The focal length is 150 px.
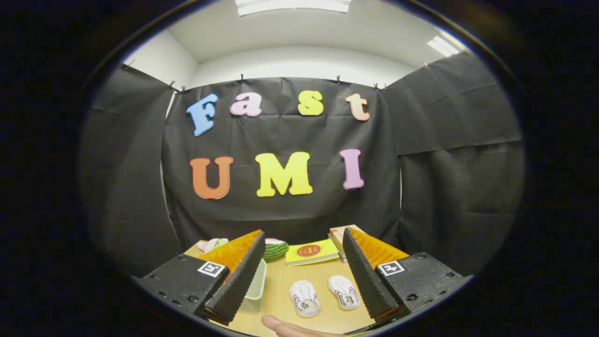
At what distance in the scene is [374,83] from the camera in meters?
1.206

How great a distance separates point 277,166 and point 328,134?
1.465ft

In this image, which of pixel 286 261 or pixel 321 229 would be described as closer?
pixel 286 261

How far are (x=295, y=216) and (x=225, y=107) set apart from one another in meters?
1.046

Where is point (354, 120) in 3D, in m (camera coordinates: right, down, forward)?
(0.409, -0.462, 1.095)

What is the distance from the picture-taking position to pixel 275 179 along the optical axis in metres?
0.946

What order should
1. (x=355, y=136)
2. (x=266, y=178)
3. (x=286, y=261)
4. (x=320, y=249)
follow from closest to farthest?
(x=286, y=261) < (x=320, y=249) < (x=266, y=178) < (x=355, y=136)

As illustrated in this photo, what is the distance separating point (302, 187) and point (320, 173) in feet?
0.534

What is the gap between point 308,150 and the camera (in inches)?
40.01

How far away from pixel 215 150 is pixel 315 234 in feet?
3.103

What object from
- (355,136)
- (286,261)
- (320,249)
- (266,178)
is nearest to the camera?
(286,261)

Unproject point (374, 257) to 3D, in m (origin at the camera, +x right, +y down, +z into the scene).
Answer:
(0.051, 0.072, 0.082)

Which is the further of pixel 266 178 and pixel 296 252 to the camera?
pixel 266 178

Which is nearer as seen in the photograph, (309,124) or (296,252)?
(296,252)

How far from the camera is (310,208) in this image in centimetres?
96.1

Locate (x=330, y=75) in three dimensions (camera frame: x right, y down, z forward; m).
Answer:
(0.257, -1.048, 1.147)

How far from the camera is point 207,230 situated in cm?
80.5

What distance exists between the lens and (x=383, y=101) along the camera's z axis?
1140 millimetres

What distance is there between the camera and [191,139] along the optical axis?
2.812 ft

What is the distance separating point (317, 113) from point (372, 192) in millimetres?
808

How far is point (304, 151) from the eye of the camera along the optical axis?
1.008 metres

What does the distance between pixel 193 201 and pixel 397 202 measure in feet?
5.163

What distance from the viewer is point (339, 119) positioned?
1.075 metres
